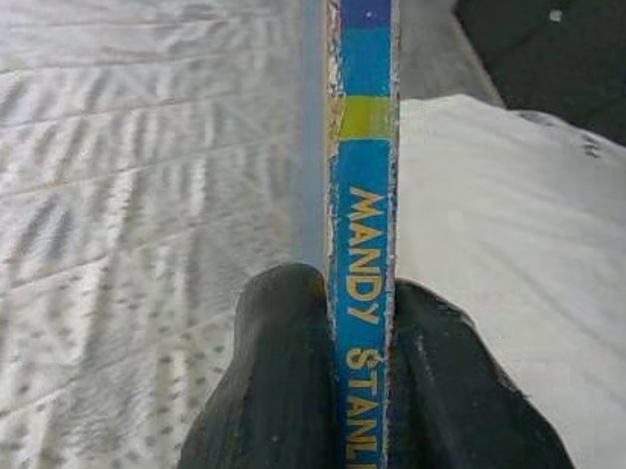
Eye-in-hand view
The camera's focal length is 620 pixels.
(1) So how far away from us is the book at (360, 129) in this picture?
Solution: 7.5 cm
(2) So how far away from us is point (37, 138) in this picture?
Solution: 63.1 cm
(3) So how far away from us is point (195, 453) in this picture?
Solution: 6.3 cm
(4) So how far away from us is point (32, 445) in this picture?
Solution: 39.8 cm
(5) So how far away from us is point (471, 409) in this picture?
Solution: 6.4 cm
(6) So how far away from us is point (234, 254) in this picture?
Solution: 60.6 cm
